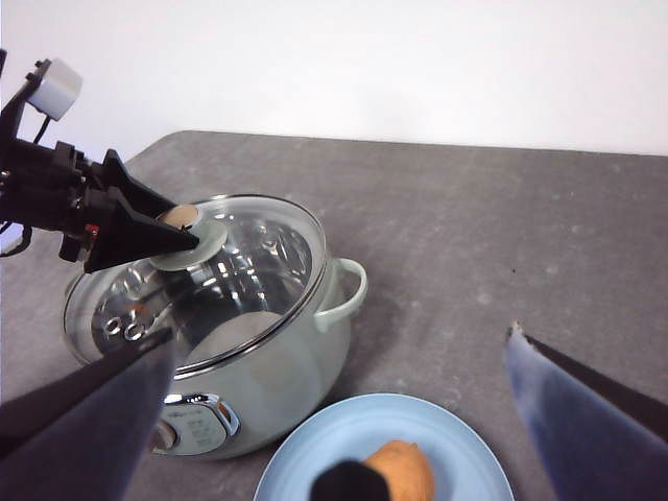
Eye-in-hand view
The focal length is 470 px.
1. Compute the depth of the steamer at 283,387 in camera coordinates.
38.8 cm
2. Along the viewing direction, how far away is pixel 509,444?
40.0 cm
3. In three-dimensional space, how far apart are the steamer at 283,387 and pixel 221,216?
20.6 cm
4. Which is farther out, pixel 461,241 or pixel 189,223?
pixel 461,241
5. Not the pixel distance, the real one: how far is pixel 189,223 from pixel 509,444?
32.9 cm
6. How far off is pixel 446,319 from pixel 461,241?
13.4 cm
